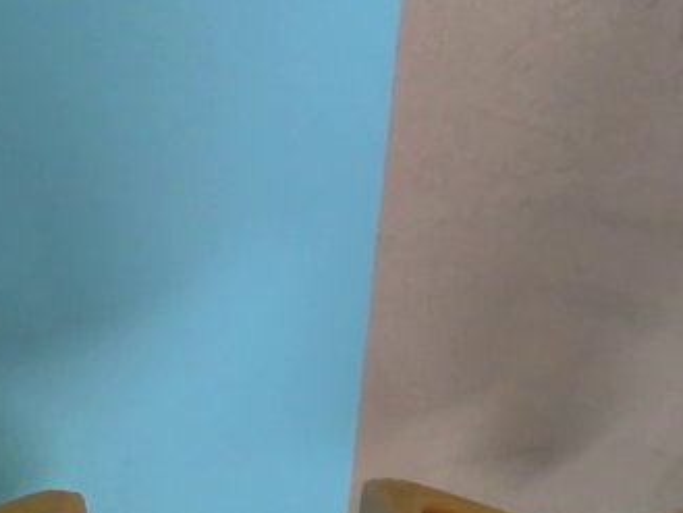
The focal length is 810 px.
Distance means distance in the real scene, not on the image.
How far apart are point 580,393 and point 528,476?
0.036 m

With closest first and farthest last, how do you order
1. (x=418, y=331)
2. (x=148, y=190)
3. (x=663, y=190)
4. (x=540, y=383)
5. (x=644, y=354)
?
(x=148, y=190), (x=418, y=331), (x=540, y=383), (x=663, y=190), (x=644, y=354)

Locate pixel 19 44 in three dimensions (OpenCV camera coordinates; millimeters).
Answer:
(-38, -25, 90)

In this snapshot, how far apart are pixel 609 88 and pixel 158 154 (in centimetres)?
16.4

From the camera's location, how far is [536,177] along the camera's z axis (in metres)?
0.213

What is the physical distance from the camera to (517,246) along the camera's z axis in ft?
0.697

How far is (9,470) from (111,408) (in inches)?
0.68

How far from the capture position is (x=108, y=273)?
0.356ft

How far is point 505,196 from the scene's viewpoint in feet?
0.659

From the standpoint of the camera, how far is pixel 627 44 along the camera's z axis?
0.791 feet

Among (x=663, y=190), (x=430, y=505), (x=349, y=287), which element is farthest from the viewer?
(x=663, y=190)

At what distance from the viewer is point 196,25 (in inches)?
4.39

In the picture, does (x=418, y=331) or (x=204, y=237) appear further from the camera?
(x=418, y=331)

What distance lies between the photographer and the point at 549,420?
0.257 metres

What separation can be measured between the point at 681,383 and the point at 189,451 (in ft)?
0.977

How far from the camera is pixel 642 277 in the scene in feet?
0.978

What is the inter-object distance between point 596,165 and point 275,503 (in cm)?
14.2

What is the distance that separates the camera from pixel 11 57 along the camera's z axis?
89 mm

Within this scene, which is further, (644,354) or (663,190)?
(644,354)

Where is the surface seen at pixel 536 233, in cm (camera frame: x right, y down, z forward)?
(5.0, -0.6, 22.0)

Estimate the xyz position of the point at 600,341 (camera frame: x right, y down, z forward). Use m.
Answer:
(0.082, 0.027, 0.279)

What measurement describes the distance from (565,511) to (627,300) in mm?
74

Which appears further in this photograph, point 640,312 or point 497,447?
point 640,312
